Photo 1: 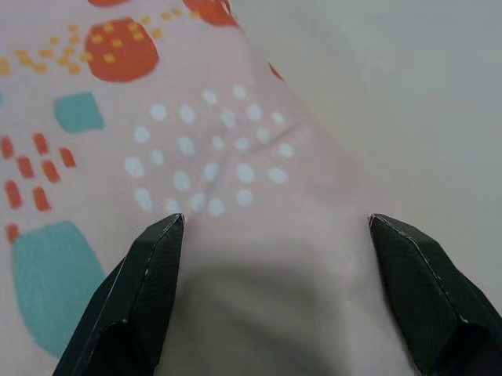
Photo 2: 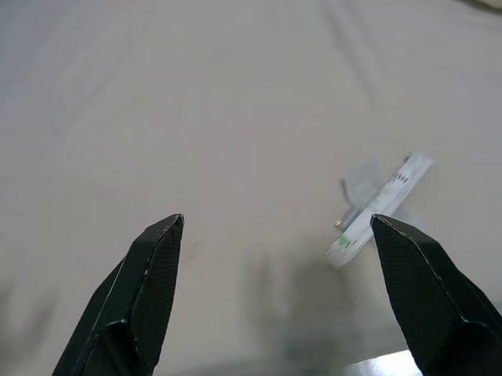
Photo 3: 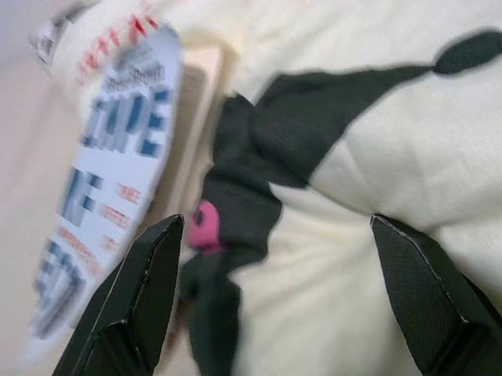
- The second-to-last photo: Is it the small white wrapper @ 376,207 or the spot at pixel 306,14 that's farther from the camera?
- the spot at pixel 306,14
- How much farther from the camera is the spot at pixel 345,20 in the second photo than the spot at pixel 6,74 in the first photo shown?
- 319 mm
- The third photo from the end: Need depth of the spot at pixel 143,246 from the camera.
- 80 mm
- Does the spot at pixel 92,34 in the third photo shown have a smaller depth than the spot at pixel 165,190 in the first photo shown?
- no
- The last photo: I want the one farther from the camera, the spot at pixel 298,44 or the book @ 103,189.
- the book @ 103,189
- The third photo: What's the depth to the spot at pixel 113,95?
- 242 mm
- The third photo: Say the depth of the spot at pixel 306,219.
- 133 mm
